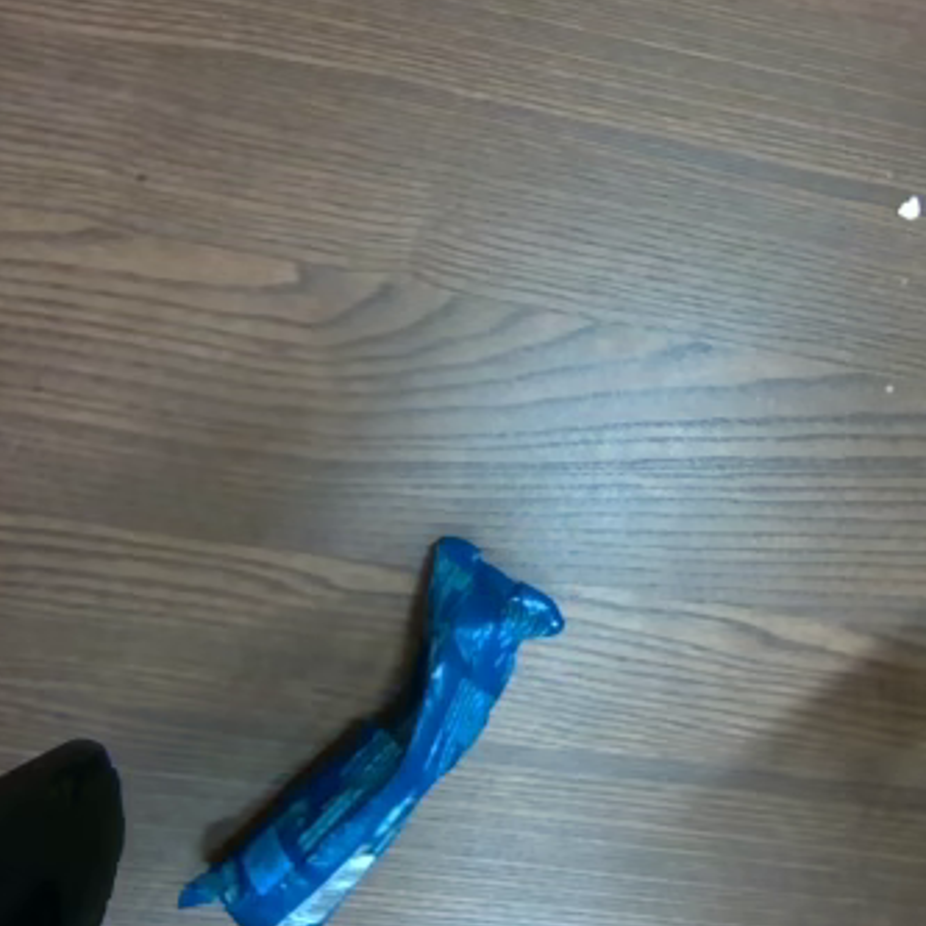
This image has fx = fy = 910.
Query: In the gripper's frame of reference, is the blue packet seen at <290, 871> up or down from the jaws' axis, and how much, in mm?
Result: The up/down offset of the blue packet seen at <290, 871> from the tool axis, in the end effector's frame, is 213 millimeters down.
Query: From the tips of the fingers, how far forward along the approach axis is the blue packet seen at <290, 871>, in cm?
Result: About 16.9 centimeters.
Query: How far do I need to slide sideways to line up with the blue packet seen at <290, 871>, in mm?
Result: 112 millimeters to the left to line up with the blue packet seen at <290, 871>.
